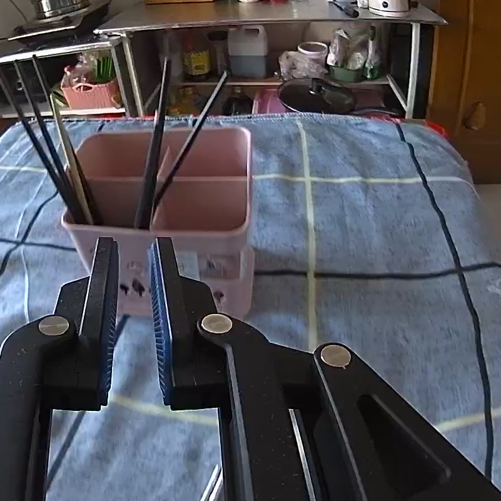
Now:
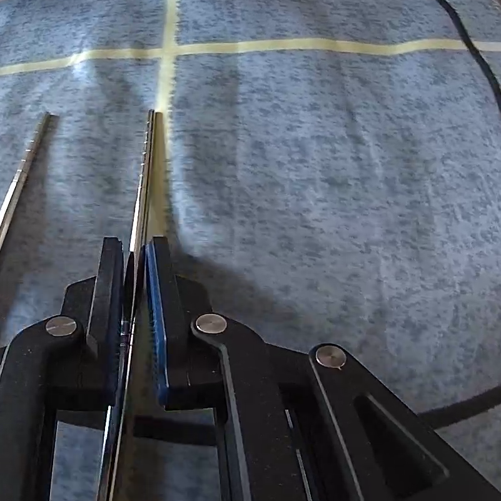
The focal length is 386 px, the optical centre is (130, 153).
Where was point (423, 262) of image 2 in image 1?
out of view
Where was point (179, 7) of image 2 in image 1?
hidden
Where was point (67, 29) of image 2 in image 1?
hidden
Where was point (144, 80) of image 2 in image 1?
hidden
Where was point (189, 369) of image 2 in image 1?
on the gripper
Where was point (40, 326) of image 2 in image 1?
on the gripper
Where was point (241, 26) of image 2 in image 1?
hidden
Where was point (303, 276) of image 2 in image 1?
out of view
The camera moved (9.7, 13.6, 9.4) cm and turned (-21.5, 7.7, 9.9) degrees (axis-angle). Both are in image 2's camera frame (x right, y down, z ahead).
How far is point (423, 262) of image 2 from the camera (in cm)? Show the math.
In image 1: out of view, so can't triangulate
Estimated depth ≈ 9.6 cm
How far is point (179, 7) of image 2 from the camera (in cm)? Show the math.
In image 1: hidden, so can't triangulate
Estimated depth ≈ 19.6 cm
